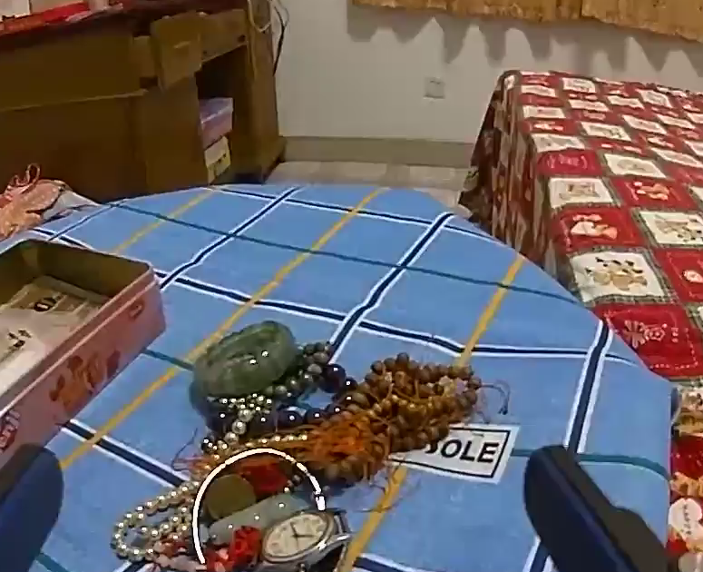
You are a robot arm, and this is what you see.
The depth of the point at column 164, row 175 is 1.4 m.
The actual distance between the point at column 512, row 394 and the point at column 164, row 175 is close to 1.3 m.
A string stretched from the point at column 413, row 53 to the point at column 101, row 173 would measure 1.4 m.
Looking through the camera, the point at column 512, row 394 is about 0.3 m away.
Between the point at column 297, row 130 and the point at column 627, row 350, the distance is 2.2 m.
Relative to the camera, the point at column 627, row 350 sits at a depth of 0.3 m.
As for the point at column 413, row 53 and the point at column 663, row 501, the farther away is the point at column 413, row 53.
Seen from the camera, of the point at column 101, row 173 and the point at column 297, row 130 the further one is the point at column 297, row 130.
